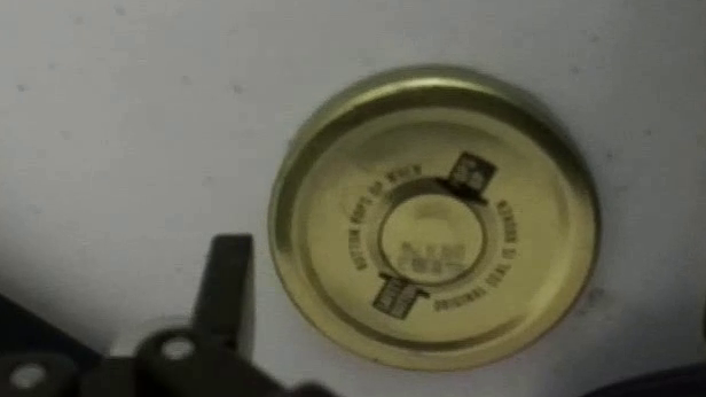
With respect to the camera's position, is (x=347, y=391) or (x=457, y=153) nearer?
(x=457, y=153)

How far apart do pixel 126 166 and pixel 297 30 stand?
0.05 m

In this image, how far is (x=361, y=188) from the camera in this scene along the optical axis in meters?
0.17

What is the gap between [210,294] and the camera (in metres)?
0.13

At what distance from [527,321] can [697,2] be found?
0.07 meters

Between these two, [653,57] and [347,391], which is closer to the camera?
[653,57]

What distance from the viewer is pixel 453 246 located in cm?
17.1

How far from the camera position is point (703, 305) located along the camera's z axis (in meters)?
0.18

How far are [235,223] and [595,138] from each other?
0.249ft

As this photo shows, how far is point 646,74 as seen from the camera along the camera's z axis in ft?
0.53

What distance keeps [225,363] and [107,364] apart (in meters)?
0.02

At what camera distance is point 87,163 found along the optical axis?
0.17 metres

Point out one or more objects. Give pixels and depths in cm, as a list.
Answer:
- yellowish lid [433,219]: 16.9 cm

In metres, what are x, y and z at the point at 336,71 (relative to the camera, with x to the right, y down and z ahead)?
(-0.003, -0.025, 0.164)

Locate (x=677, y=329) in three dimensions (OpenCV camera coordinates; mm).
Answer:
(70, 28, 184)

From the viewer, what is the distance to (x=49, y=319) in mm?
192

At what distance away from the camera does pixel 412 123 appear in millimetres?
161
